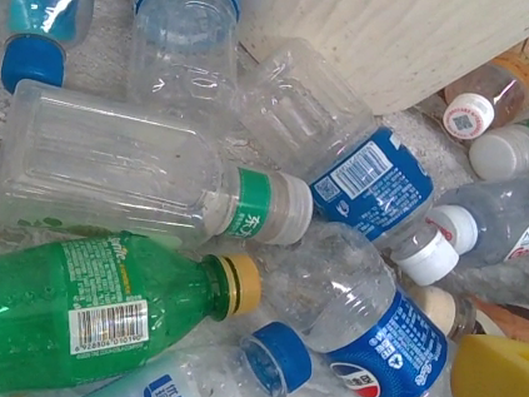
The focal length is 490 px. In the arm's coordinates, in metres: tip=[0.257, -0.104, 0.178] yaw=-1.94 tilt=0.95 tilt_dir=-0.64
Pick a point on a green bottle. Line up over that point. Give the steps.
Green bottle: pixel (73, 312)
Where the gripper would land: (99, 391)
Gap right in the picture ≈ -0.014 m
Gap up in the picture ≈ 0.028 m
Picture right, in the arm's axes = (cos(yaw), sin(yaw)) = (cos(-1.94), sin(-1.94)) = (-0.361, -0.933)
Picture up, in the arm's axes = (-sin(yaw), cos(yaw)) = (0.933, -0.361)
Move = gap right × picture right + gap up × picture up = -0.014 × (-0.361, -0.933) + 0.028 × (0.933, -0.361) = (0.031, 0.003) m
Target = tip + move = (0.257, -0.104) + (0.031, 0.003) = (0.288, -0.101) m
Length of the move = √(0.031² + 0.003²) = 0.031 m
Lined up before moving (within 0.02 m)? 0.031 ≥ 0.02, so no
